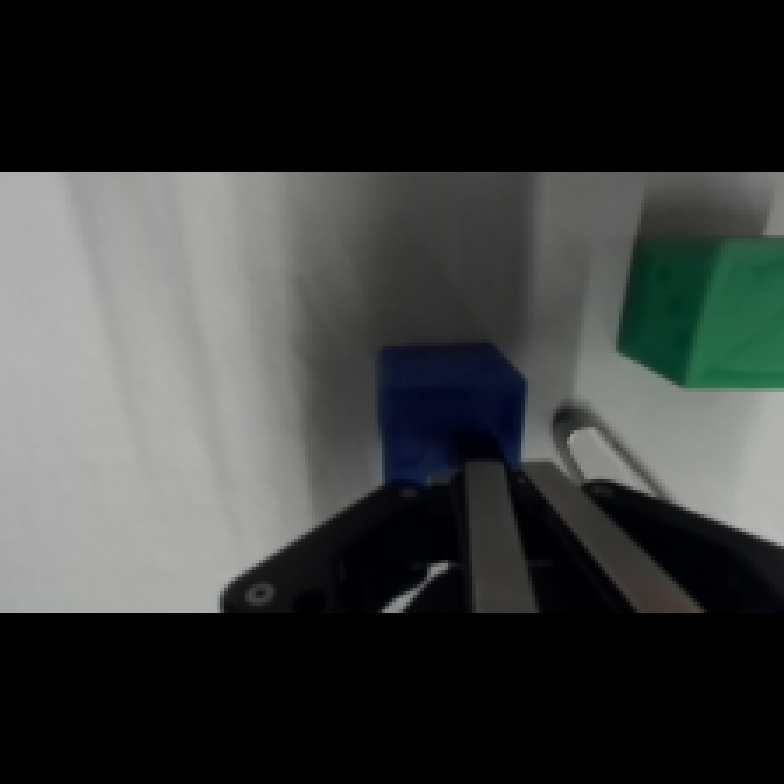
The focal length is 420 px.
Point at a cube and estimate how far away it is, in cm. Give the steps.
Pixel: (449, 407)
Edge pixels: (379, 414), (523, 414)
Apparent size = 523 - 379 = 144 px
Real size ≈ 5.4 cm
Distance from the camera = focal length * real size / apparent size = 420 * 5.4 / 144 = 15.8 cm
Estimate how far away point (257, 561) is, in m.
0.244
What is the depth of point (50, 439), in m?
0.216
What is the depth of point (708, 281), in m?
0.148
